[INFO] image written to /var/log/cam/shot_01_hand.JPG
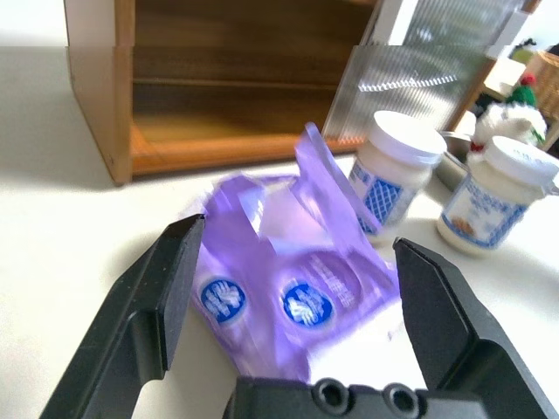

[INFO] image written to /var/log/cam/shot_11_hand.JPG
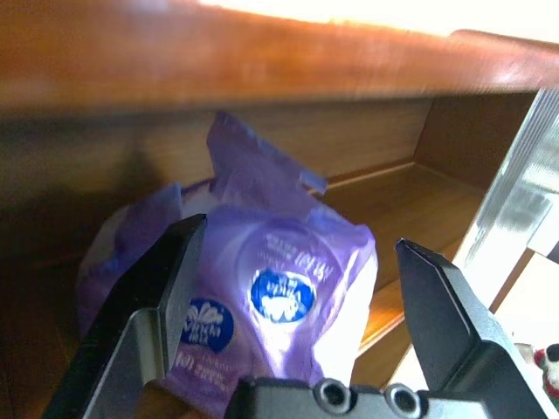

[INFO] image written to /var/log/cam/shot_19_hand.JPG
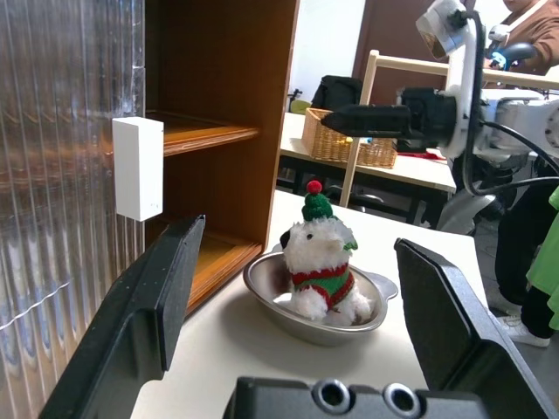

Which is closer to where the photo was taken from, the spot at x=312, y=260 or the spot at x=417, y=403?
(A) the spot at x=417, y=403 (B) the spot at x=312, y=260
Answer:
(A)
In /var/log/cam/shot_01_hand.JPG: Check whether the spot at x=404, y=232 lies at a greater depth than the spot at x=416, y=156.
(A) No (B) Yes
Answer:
(B)
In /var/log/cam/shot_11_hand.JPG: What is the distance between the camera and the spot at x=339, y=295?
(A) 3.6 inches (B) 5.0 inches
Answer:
(B)
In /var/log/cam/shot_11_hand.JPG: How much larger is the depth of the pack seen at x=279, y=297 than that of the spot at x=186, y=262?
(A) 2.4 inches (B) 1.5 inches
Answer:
(B)
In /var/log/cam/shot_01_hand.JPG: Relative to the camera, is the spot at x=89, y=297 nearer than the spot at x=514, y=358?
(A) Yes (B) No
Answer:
(B)
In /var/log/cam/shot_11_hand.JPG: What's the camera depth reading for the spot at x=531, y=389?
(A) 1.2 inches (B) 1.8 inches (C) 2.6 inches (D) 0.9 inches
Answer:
(C)
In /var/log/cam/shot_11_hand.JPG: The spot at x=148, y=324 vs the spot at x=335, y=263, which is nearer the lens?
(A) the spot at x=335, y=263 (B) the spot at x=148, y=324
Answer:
(B)
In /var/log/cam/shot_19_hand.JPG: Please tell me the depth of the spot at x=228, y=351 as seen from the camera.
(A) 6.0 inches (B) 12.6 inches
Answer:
(B)
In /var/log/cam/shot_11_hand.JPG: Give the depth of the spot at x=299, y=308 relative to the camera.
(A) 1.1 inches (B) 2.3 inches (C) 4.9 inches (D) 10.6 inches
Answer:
(C)
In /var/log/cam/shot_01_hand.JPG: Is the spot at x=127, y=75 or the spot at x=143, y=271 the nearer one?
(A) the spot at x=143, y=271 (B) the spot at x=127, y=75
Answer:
(A)
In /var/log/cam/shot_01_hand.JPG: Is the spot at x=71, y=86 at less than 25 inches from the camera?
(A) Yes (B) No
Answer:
(A)
